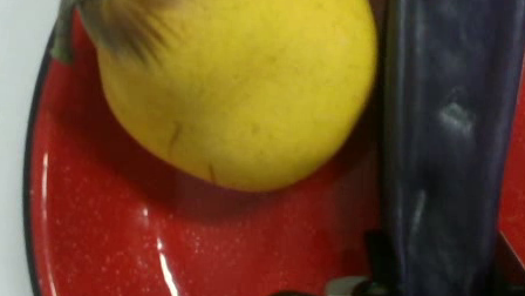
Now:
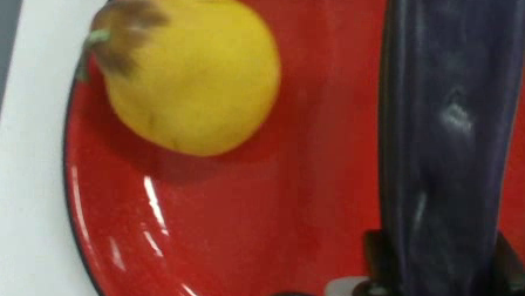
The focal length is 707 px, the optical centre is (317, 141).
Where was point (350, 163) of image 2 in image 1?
hidden
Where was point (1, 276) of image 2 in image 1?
out of view
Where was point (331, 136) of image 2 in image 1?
hidden
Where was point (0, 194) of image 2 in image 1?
out of view
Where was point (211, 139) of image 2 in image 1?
[267, 167]
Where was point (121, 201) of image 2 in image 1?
[113, 250]
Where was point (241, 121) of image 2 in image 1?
[318, 141]
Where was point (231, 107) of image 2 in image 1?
[306, 118]
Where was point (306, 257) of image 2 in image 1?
out of view
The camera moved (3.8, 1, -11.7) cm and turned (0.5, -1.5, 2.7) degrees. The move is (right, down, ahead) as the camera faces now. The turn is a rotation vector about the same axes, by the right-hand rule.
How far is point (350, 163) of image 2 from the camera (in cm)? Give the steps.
In image 1: hidden, so can't triangulate
Depth by eye ≈ 33.3 cm
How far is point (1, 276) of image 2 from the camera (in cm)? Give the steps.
In image 1: out of view, so can't triangulate
Depth by eye ≈ 36.3 cm
